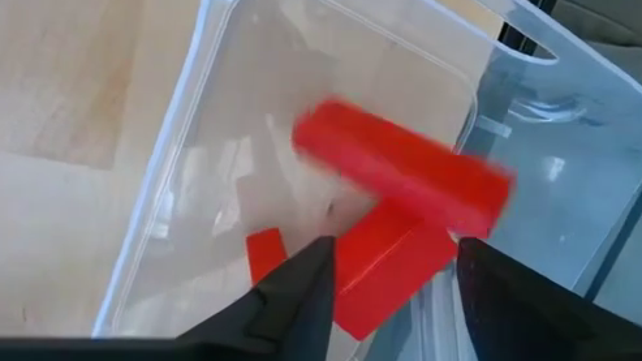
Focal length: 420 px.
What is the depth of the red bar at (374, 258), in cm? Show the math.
Actual size ≈ 3.8 cm
Edge pixels: (349, 232), (409, 296)
Size in the image = sqrt((409 - 349)^2 + (296 - 232)^2) = 88 px
Depth = focal length * actual size / size in the image = 420 * 3.8 / 88 = 18.1 cm
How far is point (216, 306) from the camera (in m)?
0.190
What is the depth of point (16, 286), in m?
0.161
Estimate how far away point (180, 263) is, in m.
0.180
